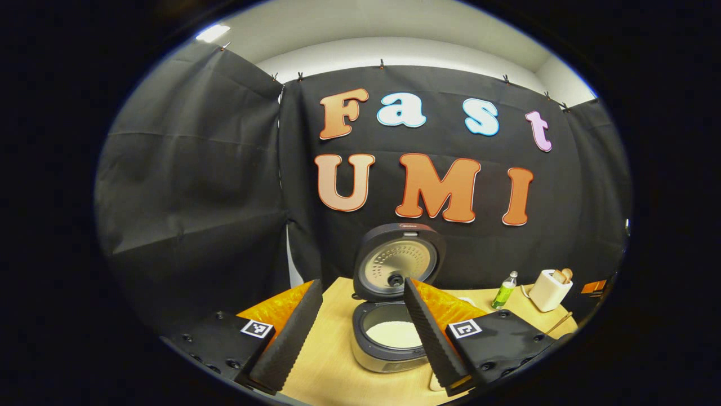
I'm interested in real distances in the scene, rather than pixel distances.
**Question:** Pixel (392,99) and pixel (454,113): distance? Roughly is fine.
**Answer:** 320mm.

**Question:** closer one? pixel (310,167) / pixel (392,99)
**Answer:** Pixel (392,99).

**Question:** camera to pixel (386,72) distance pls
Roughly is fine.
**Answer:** 731mm.

